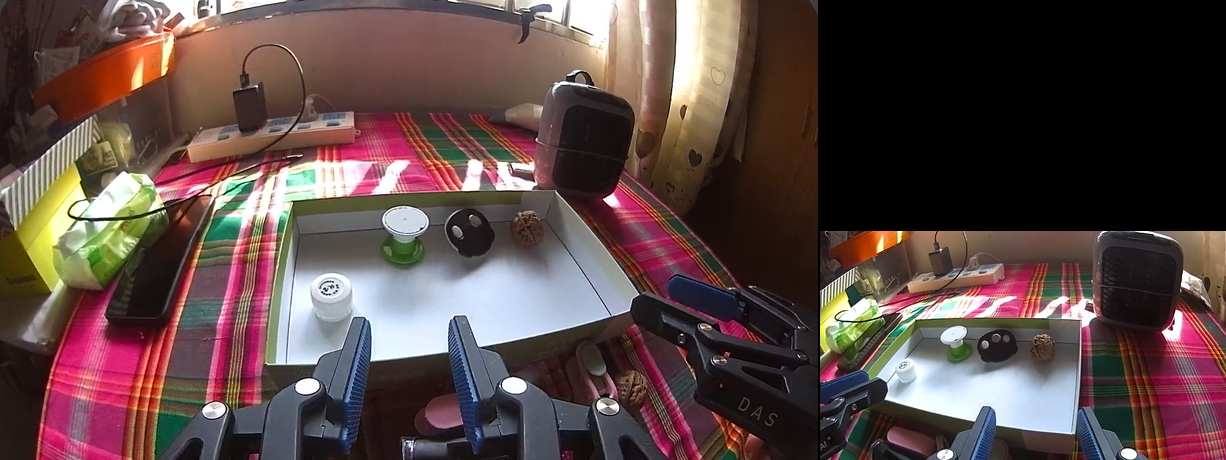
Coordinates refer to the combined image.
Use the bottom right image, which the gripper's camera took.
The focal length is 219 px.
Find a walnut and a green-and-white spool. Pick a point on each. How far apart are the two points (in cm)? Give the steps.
Walnut: at (1042, 347), depth ~ 23.1 cm
Green-and-white spool: at (956, 342), depth ~ 25.3 cm
Offset across the image ~ 10.3 cm
Depth offset = 25.3 - 23.1 = 2.2 cm
Distance = sqrt(offset across the image**2 + depth offset**2) = sqrt(10.3**2 + 2.2**2) = 10.5 cm
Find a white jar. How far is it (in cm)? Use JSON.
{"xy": [906, 371], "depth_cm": 23.0}
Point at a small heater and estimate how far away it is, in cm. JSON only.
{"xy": [1137, 282], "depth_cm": 23.1}
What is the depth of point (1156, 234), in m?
0.201
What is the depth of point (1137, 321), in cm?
26.1
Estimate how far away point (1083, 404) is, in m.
0.201
